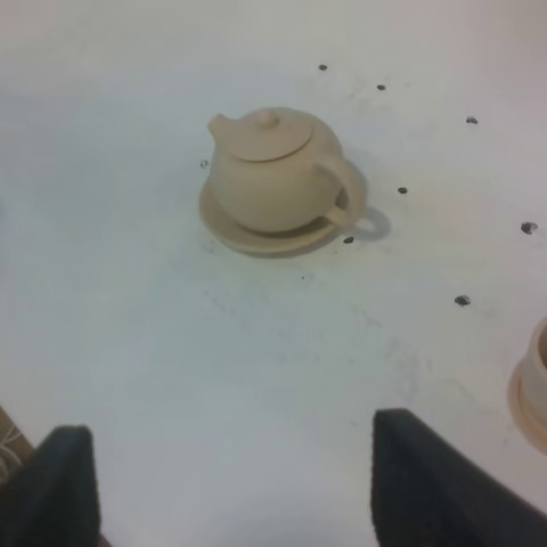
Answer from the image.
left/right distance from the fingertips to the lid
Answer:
Right: 3.9 centimeters.
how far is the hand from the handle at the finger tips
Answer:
31.8 centimeters.
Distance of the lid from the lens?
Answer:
43.1 centimeters.
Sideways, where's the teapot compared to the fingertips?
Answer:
Right: 4.7 centimeters.
